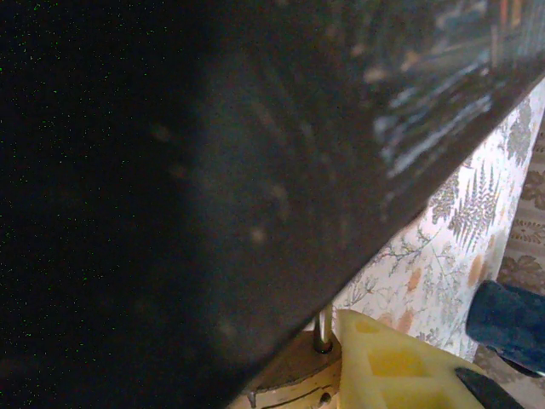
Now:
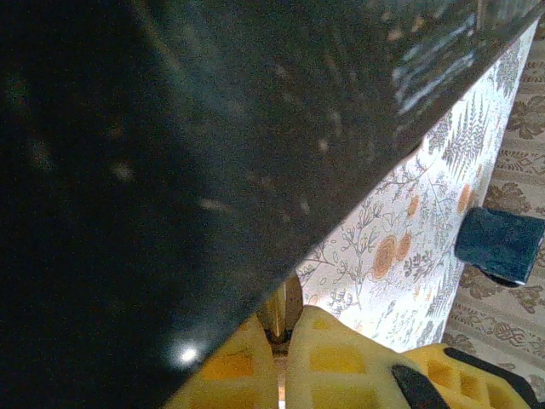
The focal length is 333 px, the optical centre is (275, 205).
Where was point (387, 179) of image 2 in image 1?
[382, 250]
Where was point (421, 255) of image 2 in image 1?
[426, 334]
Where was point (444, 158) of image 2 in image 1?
[450, 227]
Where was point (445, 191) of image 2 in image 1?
[453, 263]
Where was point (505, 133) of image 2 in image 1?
[519, 202]
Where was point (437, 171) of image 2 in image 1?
[443, 242]
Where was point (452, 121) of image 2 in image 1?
[459, 189]
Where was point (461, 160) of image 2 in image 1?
[470, 230]
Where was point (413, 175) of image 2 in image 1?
[414, 246]
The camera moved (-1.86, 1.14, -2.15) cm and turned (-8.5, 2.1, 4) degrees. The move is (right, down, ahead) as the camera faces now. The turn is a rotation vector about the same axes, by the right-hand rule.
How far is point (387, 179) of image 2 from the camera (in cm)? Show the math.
Match in image 1: (382, 250)
Lens distortion: small
Without the rotation = (382, 250) rotated by (8.5, -2.1, -4) degrees = (369, 193)
Shift in x = 369 - 387 = -18 px
Pixels from centre = 369 - 275 = 94 px
Depth = (focal length * move right - pixels from centre * move ahead) / shift = (333 * (-1.86) - 94 * (-2.15)) / (-18) = (-619.38 - (-202.1)) / (-18) = -417.28 / (-18) = 23.2 cm
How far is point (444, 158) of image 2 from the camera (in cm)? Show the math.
Match in image 1: (450, 227)
Lens distortion: small
Without the rotation = (450, 227) rotated by (8.5, -2.1, -4) degrees = (435, 166)
Shift in x = 435 - 444 = -9 px, too small to triangulate
Depth by eye ~ 32.2 cm
